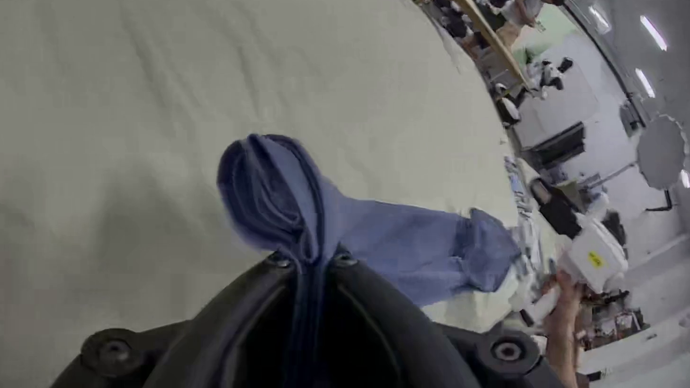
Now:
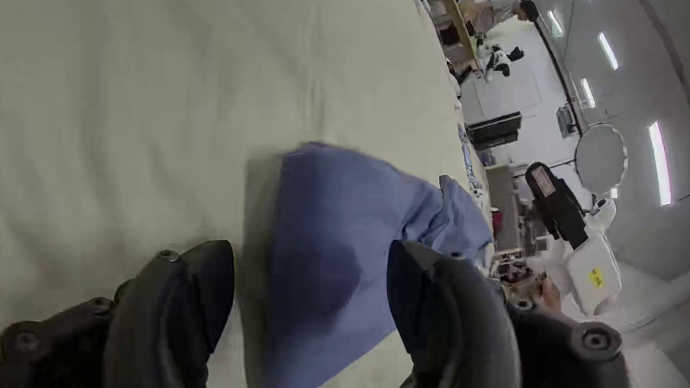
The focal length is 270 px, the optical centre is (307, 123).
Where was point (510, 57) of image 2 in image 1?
[560, 69]
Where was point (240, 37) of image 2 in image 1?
[333, 158]
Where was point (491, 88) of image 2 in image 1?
[548, 104]
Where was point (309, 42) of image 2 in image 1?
[366, 147]
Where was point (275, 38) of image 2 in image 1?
[348, 152]
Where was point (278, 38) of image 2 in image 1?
[350, 152]
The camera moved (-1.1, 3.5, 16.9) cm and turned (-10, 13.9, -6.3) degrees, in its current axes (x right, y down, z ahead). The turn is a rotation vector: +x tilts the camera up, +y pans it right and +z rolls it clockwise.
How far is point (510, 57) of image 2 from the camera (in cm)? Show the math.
Same point in image 1: (560, 69)
Lens distortion: too large to triangulate
Depth by eye ~ 332.8 cm
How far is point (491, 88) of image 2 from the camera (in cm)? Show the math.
Same point in image 1: (548, 104)
Lens distortion: too large to triangulate
Depth by eye ~ 418.1 cm
